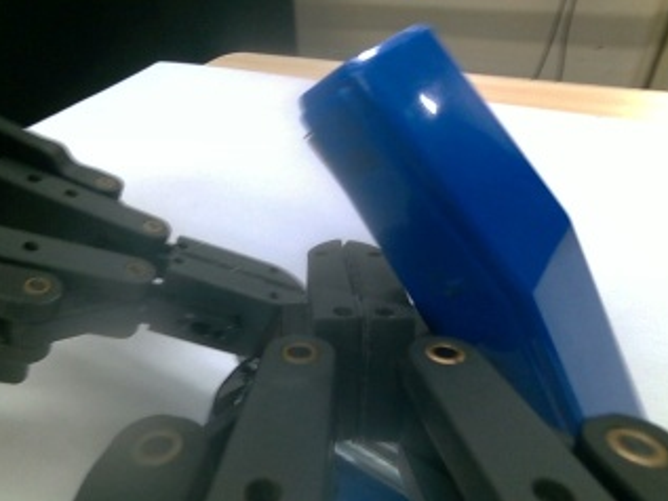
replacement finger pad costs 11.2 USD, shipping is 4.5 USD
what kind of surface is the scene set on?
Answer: It is set on a flat white tabletop.
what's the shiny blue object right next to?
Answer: It is right next to the dark gripper fingers.
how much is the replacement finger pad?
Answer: 11.2 USD
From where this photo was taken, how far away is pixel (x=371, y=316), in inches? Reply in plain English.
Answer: Depth: 2.9 inches.
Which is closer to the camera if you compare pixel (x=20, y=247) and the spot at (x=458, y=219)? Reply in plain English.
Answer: The spot at (x=458, y=219) is nearer.
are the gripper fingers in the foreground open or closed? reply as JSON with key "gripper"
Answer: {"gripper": "closed"}
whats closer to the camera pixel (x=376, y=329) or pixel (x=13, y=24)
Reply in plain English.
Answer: Pixel (x=376, y=329), it seems.
